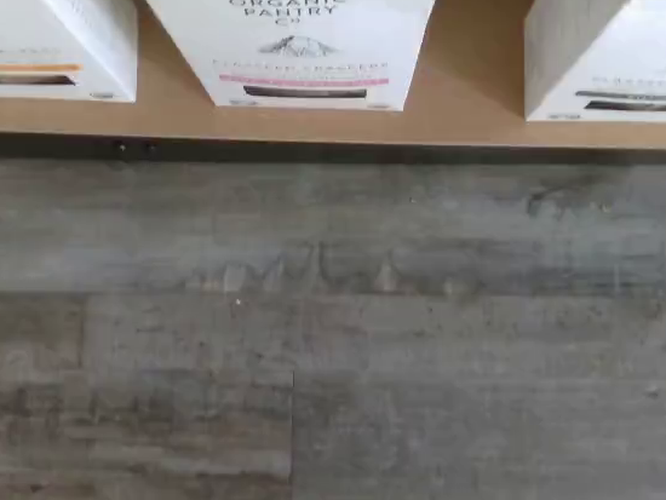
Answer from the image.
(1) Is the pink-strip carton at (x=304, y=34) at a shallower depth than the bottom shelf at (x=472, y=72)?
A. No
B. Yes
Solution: B
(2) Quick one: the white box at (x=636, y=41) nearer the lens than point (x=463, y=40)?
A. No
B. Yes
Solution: B
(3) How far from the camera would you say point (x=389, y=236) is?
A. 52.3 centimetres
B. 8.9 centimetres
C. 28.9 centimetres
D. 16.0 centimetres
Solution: A
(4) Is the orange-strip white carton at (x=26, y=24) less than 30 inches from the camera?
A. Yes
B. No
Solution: A
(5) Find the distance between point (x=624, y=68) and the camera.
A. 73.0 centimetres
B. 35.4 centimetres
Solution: B
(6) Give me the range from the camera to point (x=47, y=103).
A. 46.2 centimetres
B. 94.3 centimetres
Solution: A
